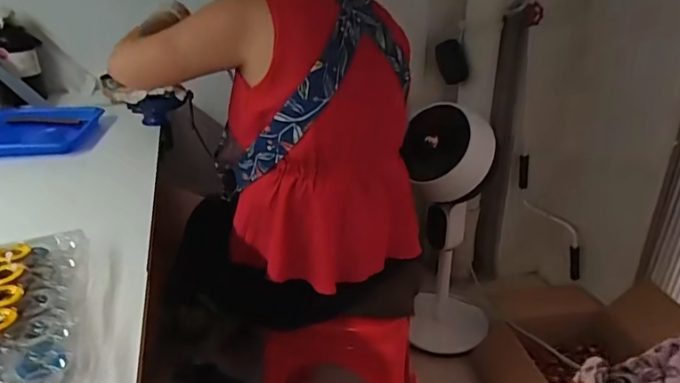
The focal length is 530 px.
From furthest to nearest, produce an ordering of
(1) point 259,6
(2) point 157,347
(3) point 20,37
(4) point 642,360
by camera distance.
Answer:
(2) point 157,347 > (3) point 20,37 > (1) point 259,6 > (4) point 642,360

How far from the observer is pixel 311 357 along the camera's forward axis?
103.8cm

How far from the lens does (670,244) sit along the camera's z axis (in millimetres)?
1634

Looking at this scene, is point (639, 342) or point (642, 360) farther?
point (639, 342)

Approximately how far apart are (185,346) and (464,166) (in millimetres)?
921

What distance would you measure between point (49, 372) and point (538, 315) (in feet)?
4.824

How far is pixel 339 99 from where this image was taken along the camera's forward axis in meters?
0.908

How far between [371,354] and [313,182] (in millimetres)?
364

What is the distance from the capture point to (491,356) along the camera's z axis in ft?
5.078

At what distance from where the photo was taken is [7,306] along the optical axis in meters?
0.532

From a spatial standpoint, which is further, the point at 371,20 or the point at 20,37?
the point at 20,37

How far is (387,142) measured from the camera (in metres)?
1.028

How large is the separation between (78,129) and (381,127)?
0.682 metres

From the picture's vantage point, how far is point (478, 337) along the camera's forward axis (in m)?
1.689

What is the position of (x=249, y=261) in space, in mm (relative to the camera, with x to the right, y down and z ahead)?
(-173, 134, 1002)

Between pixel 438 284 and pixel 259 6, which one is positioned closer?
pixel 259 6

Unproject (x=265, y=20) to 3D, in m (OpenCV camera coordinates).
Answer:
(-0.112, -0.258, 0.799)

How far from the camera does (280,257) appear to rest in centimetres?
93.4

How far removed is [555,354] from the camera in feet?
5.070

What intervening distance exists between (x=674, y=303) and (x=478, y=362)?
647 mm

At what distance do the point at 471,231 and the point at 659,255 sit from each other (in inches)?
23.61

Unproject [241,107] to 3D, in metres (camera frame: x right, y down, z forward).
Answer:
(-0.177, -0.151, 0.949)

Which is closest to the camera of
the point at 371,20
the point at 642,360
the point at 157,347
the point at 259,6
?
the point at 642,360
